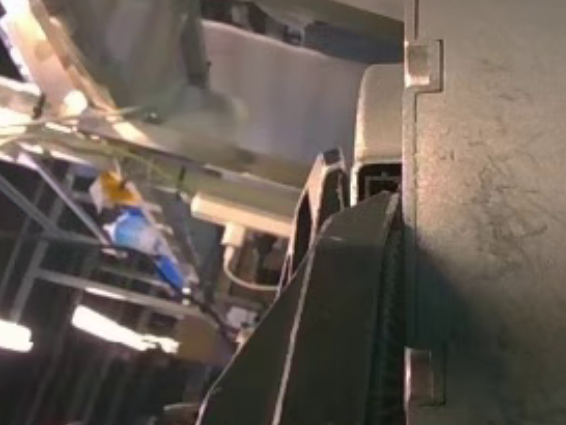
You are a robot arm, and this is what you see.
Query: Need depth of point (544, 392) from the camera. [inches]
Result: 3.5in
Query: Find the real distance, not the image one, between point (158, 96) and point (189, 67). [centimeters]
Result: 11.7cm
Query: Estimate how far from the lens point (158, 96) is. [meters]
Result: 1.058m
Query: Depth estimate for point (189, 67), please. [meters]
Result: 1.158m
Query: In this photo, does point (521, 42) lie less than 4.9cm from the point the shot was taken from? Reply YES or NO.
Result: NO
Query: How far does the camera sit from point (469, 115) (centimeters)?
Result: 9.3cm
